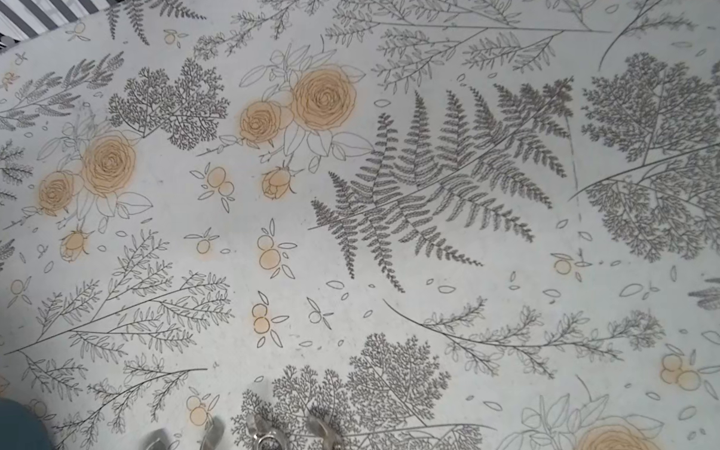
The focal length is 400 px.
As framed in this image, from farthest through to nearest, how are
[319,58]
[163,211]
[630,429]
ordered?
[319,58] → [163,211] → [630,429]

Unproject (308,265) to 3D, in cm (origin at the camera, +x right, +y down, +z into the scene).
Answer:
(-3.1, 2.2, 23.0)

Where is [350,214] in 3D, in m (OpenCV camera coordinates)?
(-0.007, -0.005, 0.237)

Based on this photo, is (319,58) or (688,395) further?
(319,58)

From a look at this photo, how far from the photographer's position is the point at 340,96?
0.26 meters

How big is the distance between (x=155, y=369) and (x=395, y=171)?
0.582 feet

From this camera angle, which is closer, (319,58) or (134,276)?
(134,276)

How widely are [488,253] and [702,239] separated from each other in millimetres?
98

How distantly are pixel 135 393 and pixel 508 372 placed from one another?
8.12 inches

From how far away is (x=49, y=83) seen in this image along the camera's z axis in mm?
257

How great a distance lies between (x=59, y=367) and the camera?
0.21m

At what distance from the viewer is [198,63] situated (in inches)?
10.23

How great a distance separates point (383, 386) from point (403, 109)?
0.485ft

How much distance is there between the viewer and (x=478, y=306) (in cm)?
22.6

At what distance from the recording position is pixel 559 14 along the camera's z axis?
0.27 metres

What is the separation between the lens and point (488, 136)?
24.9cm

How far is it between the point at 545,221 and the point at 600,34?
0.10m

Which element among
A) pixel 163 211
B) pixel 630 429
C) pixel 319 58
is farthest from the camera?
pixel 319 58

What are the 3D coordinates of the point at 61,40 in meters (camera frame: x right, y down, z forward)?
(-0.214, -0.125, 0.265)

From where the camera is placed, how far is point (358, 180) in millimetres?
242

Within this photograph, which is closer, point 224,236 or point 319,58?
point 224,236

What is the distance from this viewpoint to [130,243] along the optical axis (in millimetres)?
231

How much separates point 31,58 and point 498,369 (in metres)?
0.36
